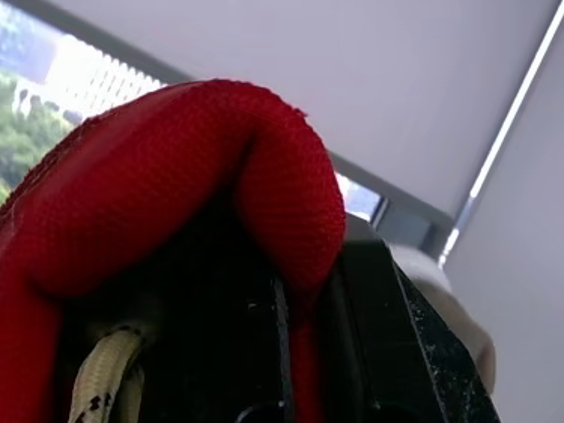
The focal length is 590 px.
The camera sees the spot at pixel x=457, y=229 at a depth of 1185 mm.
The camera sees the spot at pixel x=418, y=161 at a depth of 1084 mm.
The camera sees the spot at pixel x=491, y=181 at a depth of 1189 mm.
